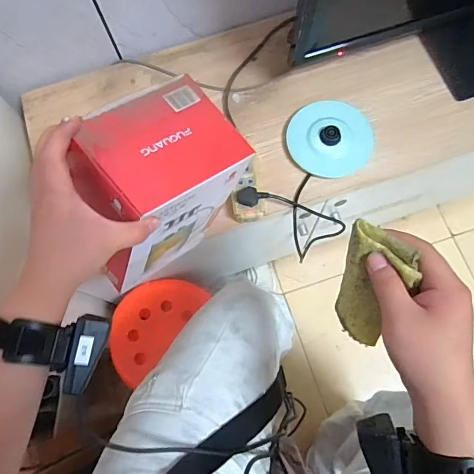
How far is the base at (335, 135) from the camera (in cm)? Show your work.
Opposite edges: (285, 139), (374, 139)
Real size ≈ 16.5 cm
Size in pixels = 374 − 285 = 89 px
Focal length ≈ 410 px
Distance from the camera = focal length × real size ÷ size in pixels = 410 × 16.5 ÷ 89 = 76.0 cm
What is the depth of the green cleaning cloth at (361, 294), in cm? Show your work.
Opposite edges: (385, 230), (360, 343)
Real size ≈ 10.0 cm
Size in pixels = √((385 − 360)² + (343 − 230)²) = 116 px
Distance from the camera = focal length × real size ÷ size in pixels = 410 × 10.0 ÷ 116 = 35.3 cm
